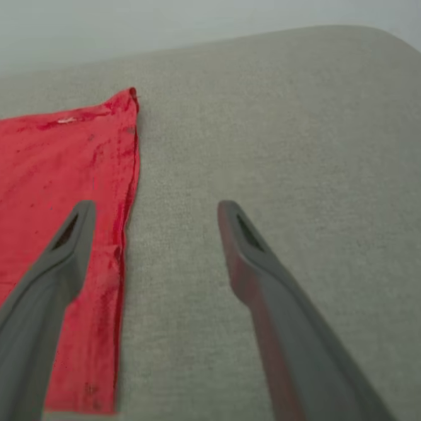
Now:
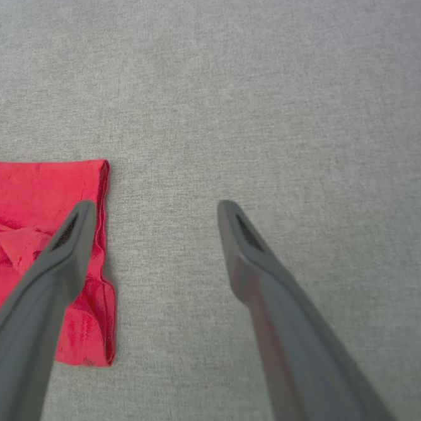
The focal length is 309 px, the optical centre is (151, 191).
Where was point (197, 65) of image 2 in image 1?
[206, 152]
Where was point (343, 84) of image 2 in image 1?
[347, 171]
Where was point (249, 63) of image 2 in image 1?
[256, 152]
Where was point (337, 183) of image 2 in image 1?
[363, 267]
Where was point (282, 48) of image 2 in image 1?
[284, 139]
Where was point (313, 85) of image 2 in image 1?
[319, 172]
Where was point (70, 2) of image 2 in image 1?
[77, 95]
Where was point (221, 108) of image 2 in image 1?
[235, 193]
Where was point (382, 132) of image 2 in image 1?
[394, 215]
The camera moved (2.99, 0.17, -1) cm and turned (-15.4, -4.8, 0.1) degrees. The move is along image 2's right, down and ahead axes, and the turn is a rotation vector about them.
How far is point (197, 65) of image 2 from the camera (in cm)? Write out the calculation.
Match in image 1: (206, 152)
Lens distortion: small
Corrected for the turn = (206, 152) rotated by (15.4, 4.8, -0.1) degrees = (238, 61)
Parallax in x = 238 - 197 = 41 px
Pixels from centre = 238 - 151 = 87 px
Depth = (focal length * move right - pixels from centre * move ahead) / parallax = (309 * 2.99 - 87 * (-1)) / 41 = (923.91 - (-87)) / 41 = 1010.91 / 41 = 24.7 cm
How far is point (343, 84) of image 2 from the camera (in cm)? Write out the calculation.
Match in image 1: (347, 171)
Lens distortion: small
Corrected for the turn = (347, 171) rotated by (15.4, 4.8, -0.1) degrees = (399, 79)
Parallax in x = 399 - 343 = 56 px
Pixels from centre = 399 - 151 = 248 px
Depth = (focal length * move right - pixels from centre * move ahead) / parallax = (309 * 2.99 - 248 * (-1)) / 56 = (923.91 - (-248)) / 56 = 1171.91 / 56 = 20.9 cm
